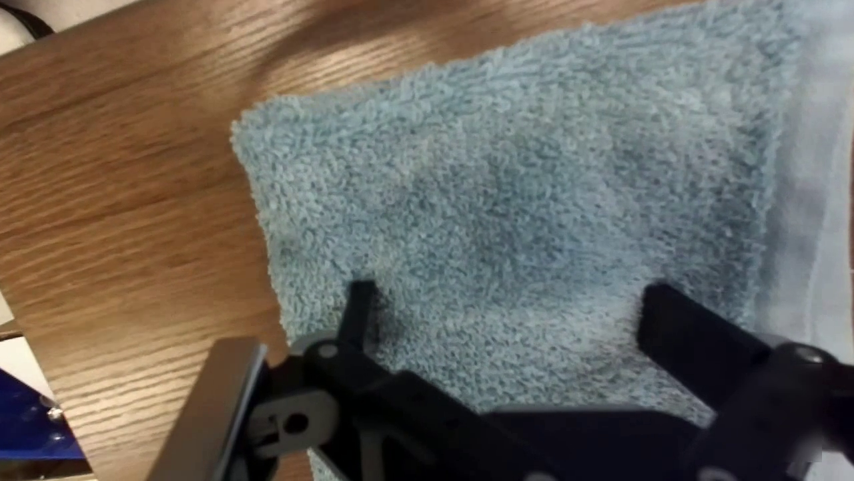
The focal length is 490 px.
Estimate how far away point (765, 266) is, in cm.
15.2
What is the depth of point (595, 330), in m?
0.161
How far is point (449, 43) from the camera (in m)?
0.148
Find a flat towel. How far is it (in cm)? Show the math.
Location: (507, 213)
Edges: (259, 212), (826, 212)
Size in the image = 826 - 259 = 567 px
Real size ≈ 17.5 cm
Depth = focal length × real size / size in the image = 490 × 17.5 / 567 = 15.1 cm
